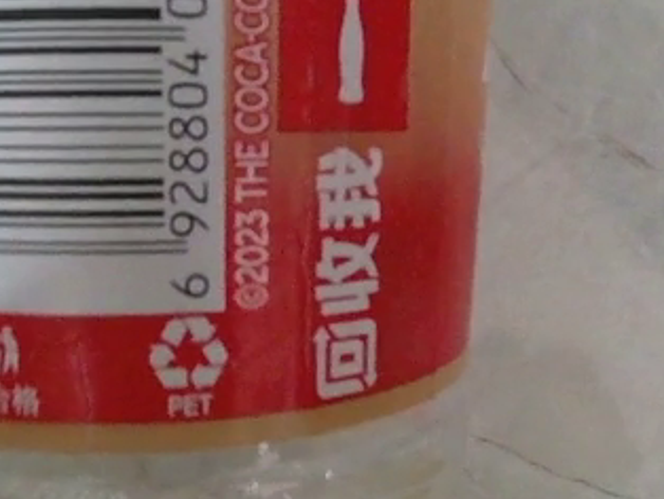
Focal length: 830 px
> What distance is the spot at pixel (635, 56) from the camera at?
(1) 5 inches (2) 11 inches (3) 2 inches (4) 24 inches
1
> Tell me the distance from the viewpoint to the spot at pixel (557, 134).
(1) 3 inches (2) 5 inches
2
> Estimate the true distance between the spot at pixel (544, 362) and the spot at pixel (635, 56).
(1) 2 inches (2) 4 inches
1
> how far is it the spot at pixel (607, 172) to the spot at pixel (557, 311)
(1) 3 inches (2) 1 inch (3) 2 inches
2
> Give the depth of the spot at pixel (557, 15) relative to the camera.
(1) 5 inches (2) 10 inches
1
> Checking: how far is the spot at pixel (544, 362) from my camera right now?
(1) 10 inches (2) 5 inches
2
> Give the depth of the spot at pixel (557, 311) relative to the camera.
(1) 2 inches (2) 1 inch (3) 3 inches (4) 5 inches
4
